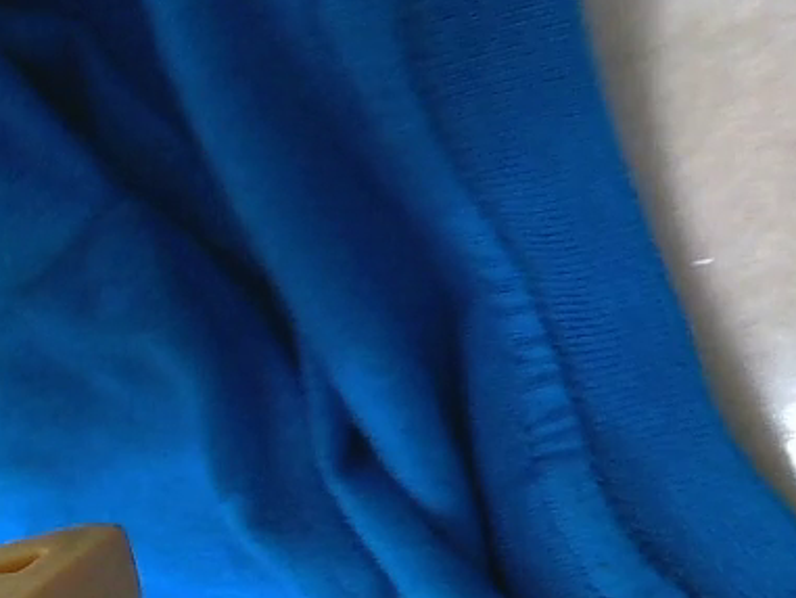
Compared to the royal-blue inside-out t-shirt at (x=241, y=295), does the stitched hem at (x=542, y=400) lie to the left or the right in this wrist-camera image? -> Right.
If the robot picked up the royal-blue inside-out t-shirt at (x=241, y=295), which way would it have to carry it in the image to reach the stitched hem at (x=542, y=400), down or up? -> Down.
